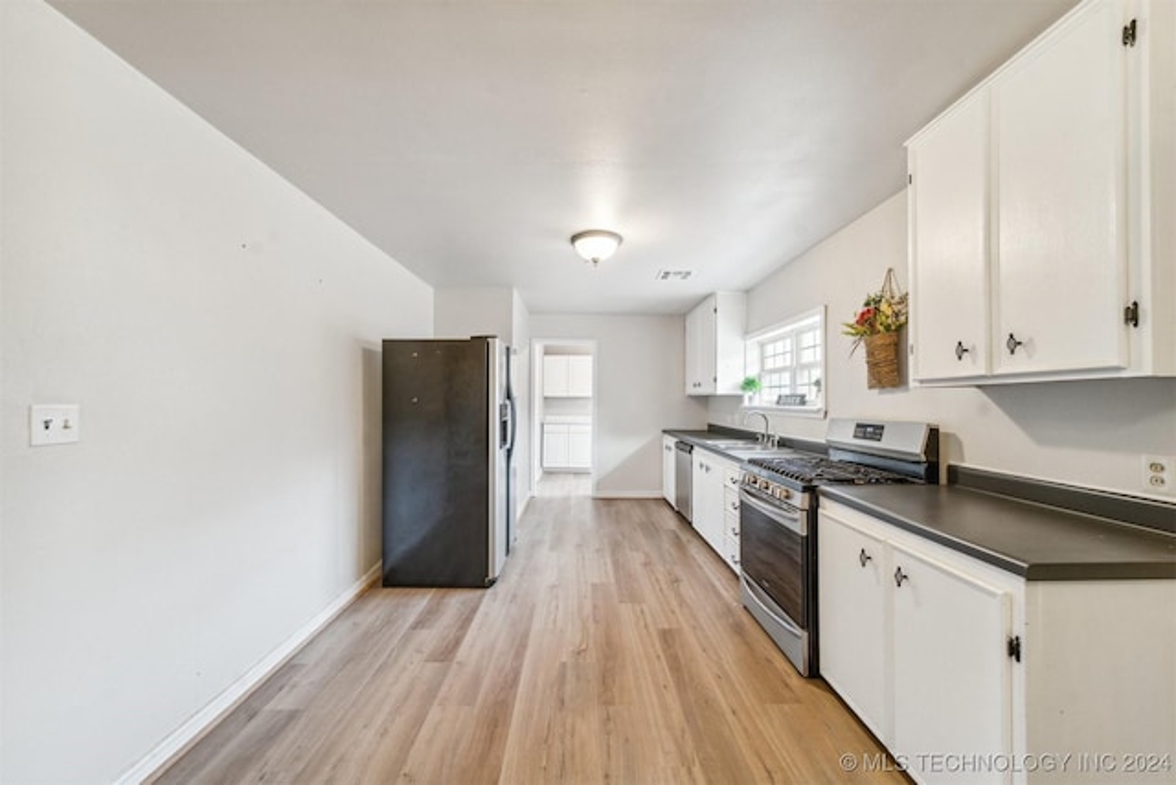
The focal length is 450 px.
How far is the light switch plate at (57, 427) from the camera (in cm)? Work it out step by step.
Edges: (29, 425), (79, 425)
True span ≈ 14.3 cm
Apparent span = 79 − 29 = 50 px
Depth = focal length × true span ÷ apparent span = 450 × 14.3 ÷ 50 = 128.7 cm
